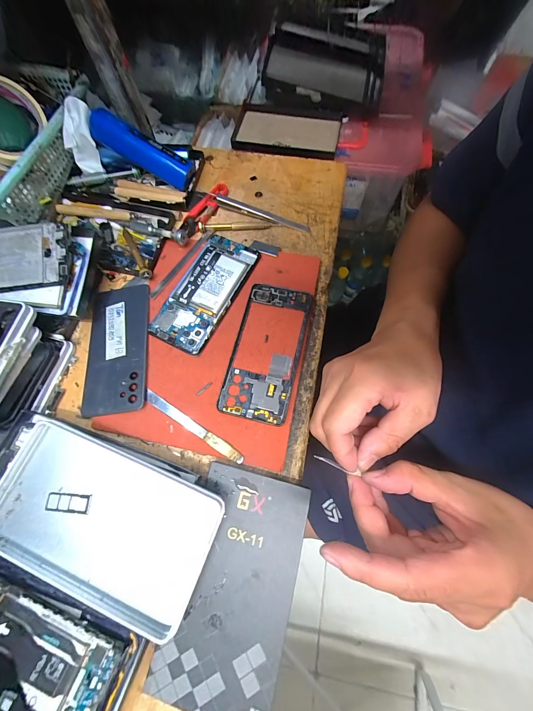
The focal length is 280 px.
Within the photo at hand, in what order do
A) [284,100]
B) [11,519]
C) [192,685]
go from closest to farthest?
[192,685], [11,519], [284,100]

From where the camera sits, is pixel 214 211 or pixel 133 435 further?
pixel 214 211

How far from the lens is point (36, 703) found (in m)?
0.186

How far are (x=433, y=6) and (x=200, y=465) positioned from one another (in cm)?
70.1

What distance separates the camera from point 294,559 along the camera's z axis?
0.237m

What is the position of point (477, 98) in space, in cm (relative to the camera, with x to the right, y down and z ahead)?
(35.1, -42.8, 46.7)

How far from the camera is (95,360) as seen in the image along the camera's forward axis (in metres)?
0.318

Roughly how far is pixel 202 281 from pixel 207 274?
0.012 metres

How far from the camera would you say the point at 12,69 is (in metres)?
0.363

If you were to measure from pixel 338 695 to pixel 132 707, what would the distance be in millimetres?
834

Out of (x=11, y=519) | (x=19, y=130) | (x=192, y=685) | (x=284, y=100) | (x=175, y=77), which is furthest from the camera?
(x=175, y=77)

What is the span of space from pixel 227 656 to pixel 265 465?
14.1 centimetres

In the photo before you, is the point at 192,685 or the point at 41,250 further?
the point at 41,250

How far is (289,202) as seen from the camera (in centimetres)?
38.9

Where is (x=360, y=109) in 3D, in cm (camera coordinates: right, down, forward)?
(15.2, -40.1, 45.7)

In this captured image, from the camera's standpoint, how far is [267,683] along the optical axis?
0.210 m

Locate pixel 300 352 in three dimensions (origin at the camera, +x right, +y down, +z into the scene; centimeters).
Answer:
(3.8, -0.3, 31.1)

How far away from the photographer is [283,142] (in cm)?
45.6

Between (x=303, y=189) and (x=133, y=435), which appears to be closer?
(x=133, y=435)

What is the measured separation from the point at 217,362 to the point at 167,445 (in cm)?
9.9

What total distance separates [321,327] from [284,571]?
0.237m

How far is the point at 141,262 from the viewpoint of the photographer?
0.338m

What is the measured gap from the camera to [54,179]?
36.9cm
